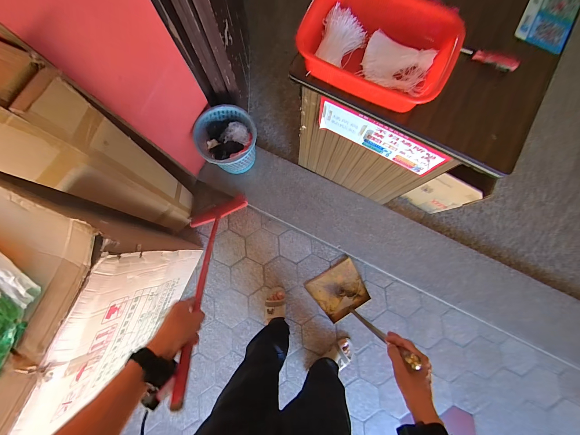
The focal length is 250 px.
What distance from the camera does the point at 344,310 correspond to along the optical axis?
3.967 feet

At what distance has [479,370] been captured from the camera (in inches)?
46.68

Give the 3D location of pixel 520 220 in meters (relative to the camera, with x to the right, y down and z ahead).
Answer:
(1.165, 0.016, 1.243)

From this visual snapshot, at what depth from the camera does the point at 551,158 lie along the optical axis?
1.225 meters

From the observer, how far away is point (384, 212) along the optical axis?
4.090ft

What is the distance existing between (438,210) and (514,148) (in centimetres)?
68.9

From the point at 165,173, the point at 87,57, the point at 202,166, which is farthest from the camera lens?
the point at 202,166

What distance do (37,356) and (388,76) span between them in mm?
1053

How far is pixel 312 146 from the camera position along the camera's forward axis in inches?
40.07

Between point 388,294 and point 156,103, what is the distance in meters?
1.280

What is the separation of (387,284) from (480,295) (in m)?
0.461

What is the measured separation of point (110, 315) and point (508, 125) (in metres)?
1.134

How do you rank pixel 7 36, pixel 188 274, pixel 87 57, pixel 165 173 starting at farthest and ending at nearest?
pixel 188 274, pixel 165 173, pixel 87 57, pixel 7 36

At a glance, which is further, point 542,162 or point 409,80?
point 542,162

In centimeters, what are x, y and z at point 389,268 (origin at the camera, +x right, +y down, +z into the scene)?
(49.7, 25.2, 123.1)

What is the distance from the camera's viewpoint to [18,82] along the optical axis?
1.495 feet

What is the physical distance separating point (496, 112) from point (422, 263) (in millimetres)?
788

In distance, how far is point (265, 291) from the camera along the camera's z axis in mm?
1251

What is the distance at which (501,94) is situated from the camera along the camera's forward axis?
1.885 feet

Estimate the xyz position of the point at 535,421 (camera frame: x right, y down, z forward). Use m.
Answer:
(1.167, 0.970, 1.170)

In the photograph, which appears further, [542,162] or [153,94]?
[542,162]

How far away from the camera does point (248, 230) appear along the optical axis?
4.236 feet

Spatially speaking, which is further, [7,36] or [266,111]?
[266,111]
